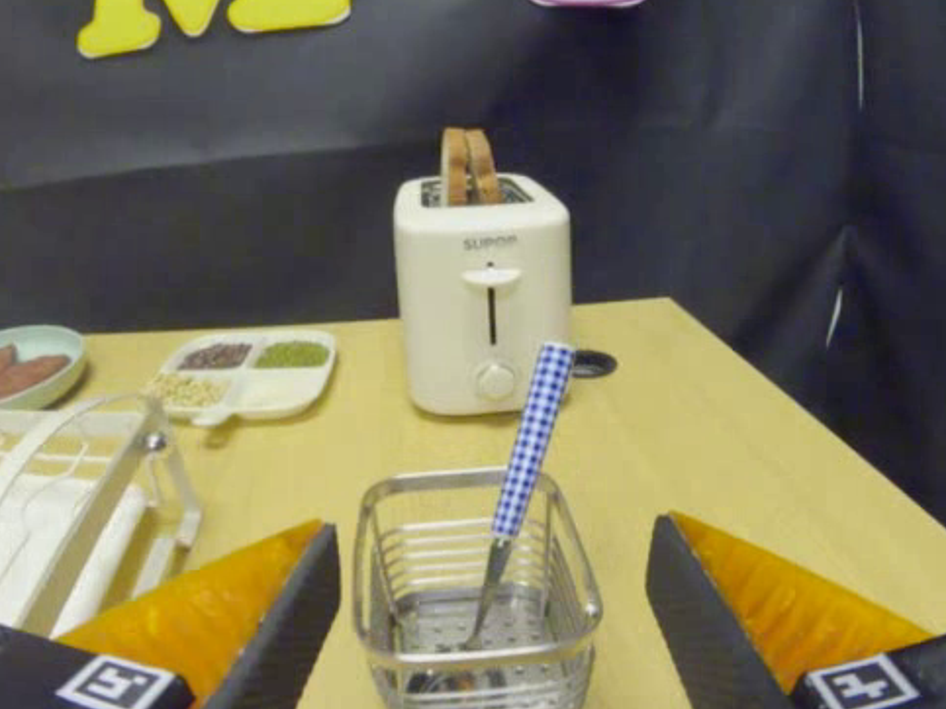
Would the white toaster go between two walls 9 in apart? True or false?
true
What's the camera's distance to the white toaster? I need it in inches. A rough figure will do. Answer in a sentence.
It's about 16 in away.
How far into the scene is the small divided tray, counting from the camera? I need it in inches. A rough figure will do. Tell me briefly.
Somewhere near 20 in.
